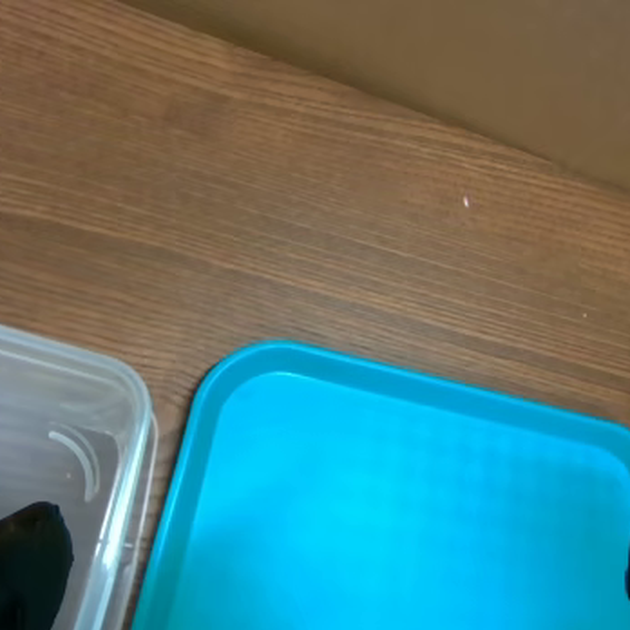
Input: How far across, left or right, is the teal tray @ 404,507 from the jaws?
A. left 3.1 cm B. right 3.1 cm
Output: B
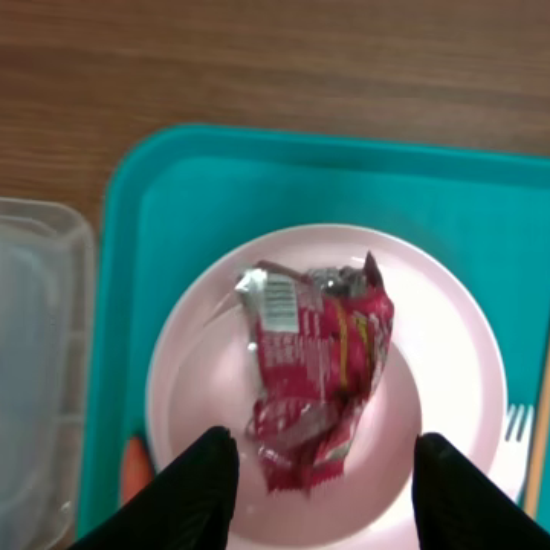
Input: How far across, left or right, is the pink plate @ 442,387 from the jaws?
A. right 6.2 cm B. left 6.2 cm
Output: A
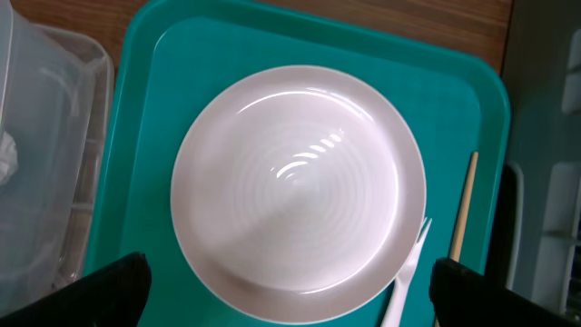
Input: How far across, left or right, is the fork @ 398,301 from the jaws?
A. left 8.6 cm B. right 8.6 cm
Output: B
